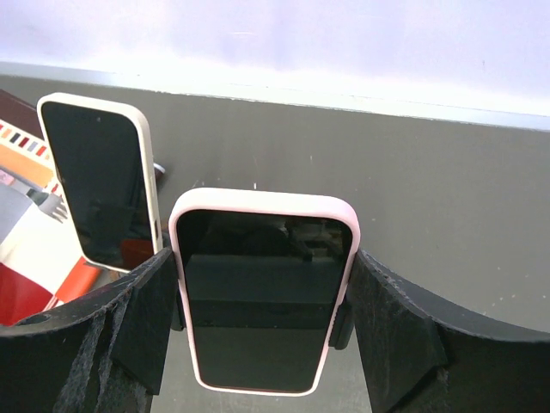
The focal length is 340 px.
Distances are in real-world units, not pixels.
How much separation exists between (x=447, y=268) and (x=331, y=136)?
20.5 centimetres

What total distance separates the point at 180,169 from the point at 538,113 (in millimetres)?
464

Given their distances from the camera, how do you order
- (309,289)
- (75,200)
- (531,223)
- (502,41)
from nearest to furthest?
1. (309,289)
2. (75,200)
3. (502,41)
4. (531,223)

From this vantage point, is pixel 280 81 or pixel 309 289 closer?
pixel 309 289

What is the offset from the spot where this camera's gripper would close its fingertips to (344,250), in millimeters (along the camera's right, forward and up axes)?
(32, -14, 4)

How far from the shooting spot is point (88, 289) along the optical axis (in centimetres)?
35.6

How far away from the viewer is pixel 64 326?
0.066m

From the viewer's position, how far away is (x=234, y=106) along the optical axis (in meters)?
0.438

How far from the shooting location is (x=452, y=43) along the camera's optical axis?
359 millimetres

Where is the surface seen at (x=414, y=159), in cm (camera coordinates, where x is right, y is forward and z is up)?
(17.2, 41.3, 6.1)

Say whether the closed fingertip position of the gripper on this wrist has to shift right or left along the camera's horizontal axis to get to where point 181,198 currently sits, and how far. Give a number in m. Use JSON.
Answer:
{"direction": "left", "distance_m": 0.032}

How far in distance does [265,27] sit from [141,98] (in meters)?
0.190

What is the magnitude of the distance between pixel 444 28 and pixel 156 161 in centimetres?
35.1

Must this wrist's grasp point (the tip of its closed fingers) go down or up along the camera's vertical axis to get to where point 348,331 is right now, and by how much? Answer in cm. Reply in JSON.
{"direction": "down", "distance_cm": 4.0}

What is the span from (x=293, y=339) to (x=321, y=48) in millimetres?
336

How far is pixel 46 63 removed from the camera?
46.1 centimetres

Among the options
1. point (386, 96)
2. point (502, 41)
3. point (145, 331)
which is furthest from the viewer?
point (386, 96)

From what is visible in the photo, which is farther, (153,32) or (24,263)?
(153,32)

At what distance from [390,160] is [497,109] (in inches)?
6.54

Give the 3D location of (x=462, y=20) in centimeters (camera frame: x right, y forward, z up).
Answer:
(18.7, 33.2, 18.8)

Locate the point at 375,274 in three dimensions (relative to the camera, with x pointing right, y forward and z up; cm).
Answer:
(3.3, 11.1, -2.1)

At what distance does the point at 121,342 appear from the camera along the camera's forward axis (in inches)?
3.33

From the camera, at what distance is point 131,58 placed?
0.444 m

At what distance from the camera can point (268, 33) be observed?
37.9 cm

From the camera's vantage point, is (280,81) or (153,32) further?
(280,81)

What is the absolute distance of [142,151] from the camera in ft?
0.724

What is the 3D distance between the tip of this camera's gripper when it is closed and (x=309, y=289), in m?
0.025
